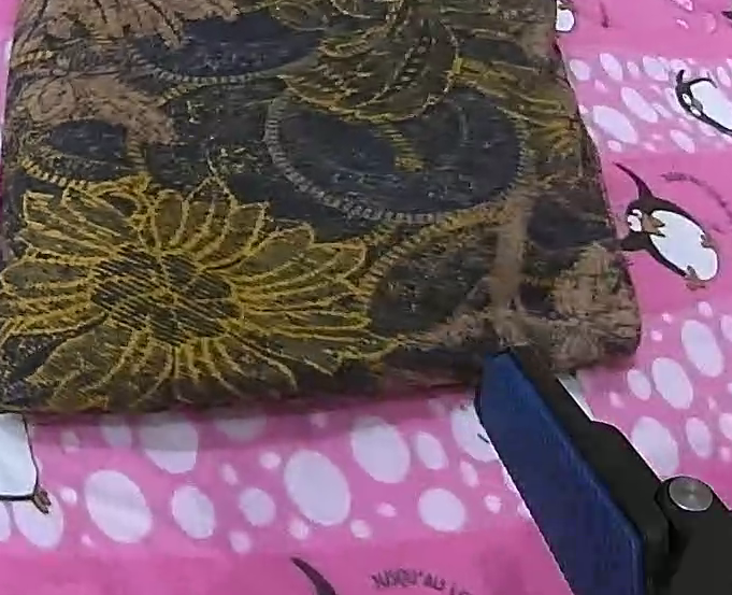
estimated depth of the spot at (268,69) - 21.6 centimetres
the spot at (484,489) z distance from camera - 20.8 centimetres
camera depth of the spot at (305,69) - 21.9 centimetres
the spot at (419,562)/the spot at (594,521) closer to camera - the spot at (594,521)
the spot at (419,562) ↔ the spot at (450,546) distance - 1.1 centimetres
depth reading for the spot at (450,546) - 19.8 centimetres
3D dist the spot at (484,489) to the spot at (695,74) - 26.2 centimetres
